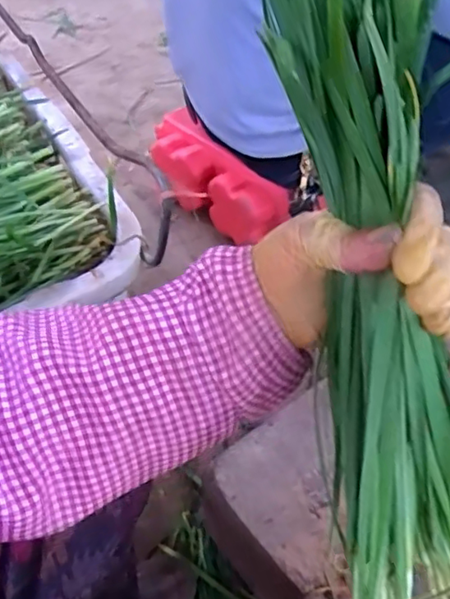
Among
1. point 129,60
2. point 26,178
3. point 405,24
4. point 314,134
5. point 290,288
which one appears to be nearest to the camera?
point 405,24

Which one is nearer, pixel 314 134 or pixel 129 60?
pixel 314 134

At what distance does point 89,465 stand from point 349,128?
0.23 metres

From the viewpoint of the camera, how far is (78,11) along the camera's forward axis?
1.52m

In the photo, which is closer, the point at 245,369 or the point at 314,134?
the point at 314,134

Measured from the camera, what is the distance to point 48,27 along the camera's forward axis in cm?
153.8

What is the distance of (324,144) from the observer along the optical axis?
0.946 ft

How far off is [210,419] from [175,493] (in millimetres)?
441

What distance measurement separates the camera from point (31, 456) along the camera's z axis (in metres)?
0.32

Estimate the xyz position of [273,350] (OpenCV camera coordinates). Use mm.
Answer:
(27, 30, 338)

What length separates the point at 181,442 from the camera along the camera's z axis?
35.9 cm

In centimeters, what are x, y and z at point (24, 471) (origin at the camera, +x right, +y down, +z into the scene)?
(-11.1, 9.6, 31.8)

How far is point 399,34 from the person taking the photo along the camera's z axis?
0.833ft

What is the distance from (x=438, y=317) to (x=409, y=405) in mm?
57

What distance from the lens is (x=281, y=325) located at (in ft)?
1.11

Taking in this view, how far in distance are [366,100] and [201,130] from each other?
2.549ft

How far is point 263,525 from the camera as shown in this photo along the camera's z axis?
20.56 inches

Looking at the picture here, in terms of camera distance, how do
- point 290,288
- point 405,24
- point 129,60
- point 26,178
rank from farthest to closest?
point 129,60
point 26,178
point 290,288
point 405,24

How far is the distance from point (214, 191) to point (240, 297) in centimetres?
65.6

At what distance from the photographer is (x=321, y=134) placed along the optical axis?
0.938ft

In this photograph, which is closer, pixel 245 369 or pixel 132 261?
pixel 245 369

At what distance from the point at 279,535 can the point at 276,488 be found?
0.135 feet

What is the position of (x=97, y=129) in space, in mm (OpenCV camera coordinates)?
(-108, -142, 506)
